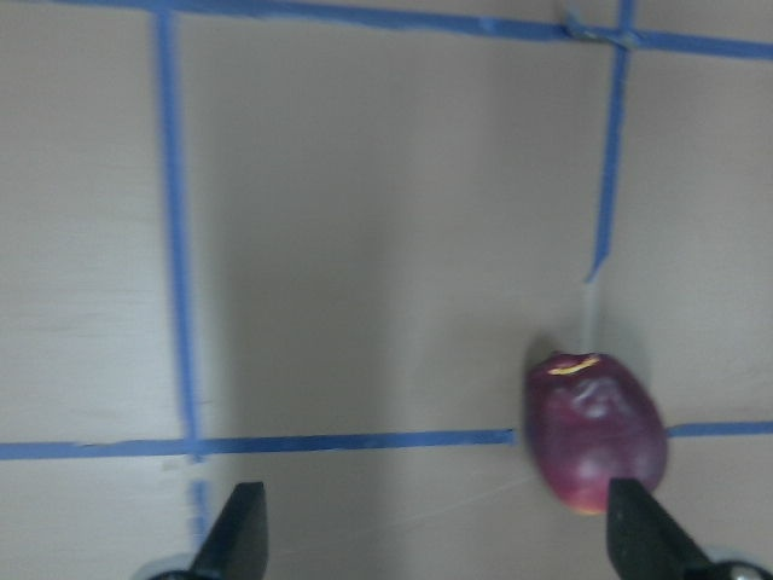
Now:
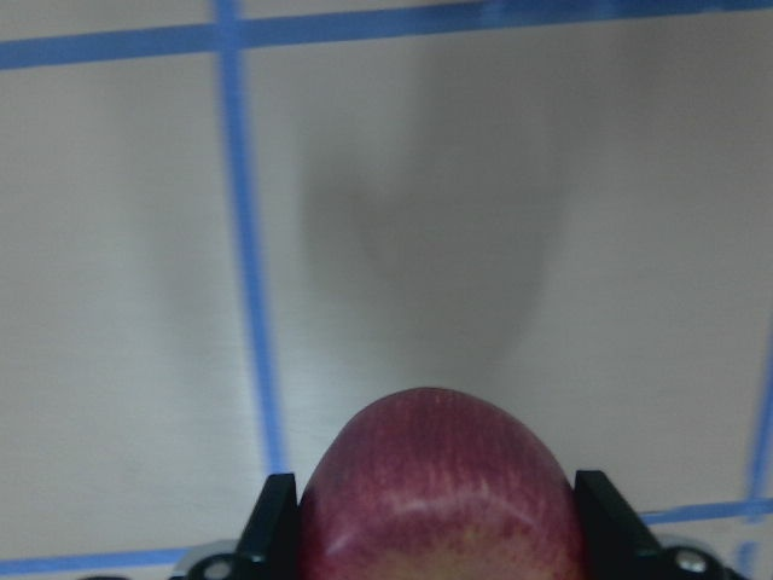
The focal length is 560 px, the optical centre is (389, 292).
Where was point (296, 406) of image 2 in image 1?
out of view
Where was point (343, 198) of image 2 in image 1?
out of view
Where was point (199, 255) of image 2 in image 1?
out of view
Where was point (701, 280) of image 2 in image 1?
[89, 221]
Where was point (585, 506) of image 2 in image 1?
on the gripper
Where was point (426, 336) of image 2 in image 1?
out of view
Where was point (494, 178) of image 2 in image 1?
out of view
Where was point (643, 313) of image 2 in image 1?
[40, 246]
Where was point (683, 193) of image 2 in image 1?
[59, 141]
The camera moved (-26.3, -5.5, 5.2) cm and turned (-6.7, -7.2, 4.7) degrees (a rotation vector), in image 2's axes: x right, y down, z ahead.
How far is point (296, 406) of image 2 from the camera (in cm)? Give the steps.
In image 1: out of view, so can't triangulate
Depth by eye ~ 26.4 cm
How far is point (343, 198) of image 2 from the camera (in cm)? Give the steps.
In image 1: out of view, so can't triangulate
Depth by eye ~ 23.4 cm
